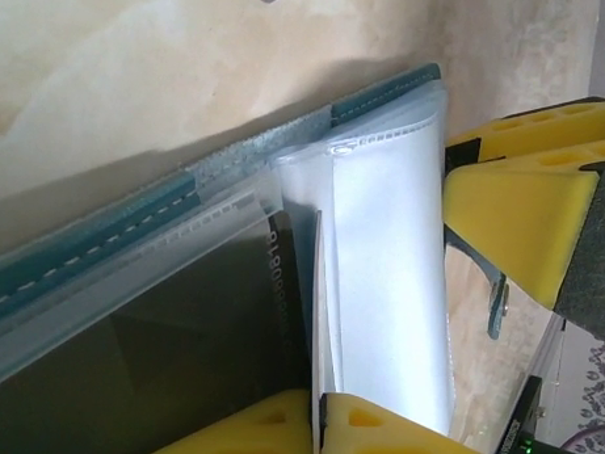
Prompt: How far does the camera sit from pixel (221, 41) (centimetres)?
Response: 8.5 centimetres

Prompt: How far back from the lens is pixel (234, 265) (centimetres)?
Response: 9.2 centimetres

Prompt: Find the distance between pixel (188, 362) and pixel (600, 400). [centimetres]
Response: 73.4 centimetres

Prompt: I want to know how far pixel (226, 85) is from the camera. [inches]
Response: 3.5 inches

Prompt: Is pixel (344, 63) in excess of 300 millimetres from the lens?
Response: No

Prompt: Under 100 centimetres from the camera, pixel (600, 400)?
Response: Yes

